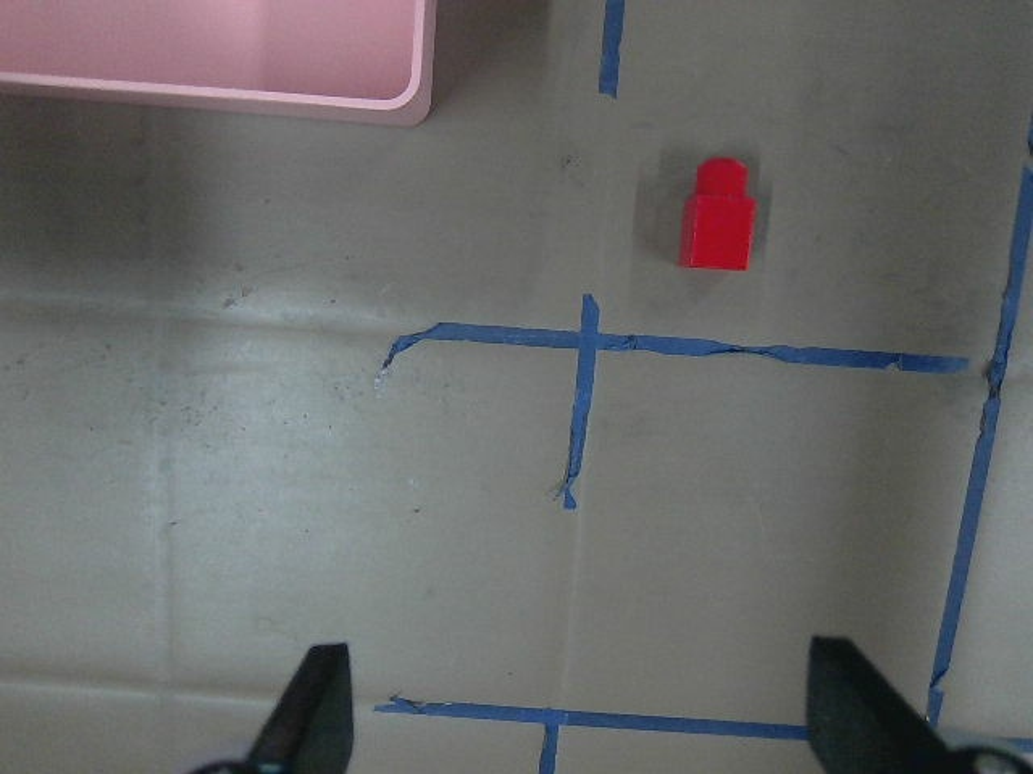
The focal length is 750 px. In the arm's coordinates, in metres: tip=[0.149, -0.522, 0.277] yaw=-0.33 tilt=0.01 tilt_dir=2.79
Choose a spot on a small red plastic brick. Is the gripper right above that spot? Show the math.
Small red plastic brick: at (719, 210)
Where the gripper would land: (544, 431)
Gap right in the picture ≈ 0.091 m
Gap up in the picture ≈ 0.121 m
Picture right, in the arm's axes = (cos(yaw), sin(yaw)) = (cos(-0.33), sin(-0.33)) = (0.946, -0.324)
Picture up, in the arm's axes = (-sin(yaw), cos(yaw)) = (0.324, 0.946)
Move = gap right × picture right + gap up × picture up = 0.091 × (0.946, -0.324) + 0.121 × (0.324, 0.946) = (0.125, 0.085) m
New position = tip + move = (0.149, -0.522) + (0.125, 0.085) = (0.274, -0.437) m
Length of the move = √(0.125² + 0.085²) = 0.151 m
Lined up (within 0.02 m)? 0.151 ≥ 0.02, so no
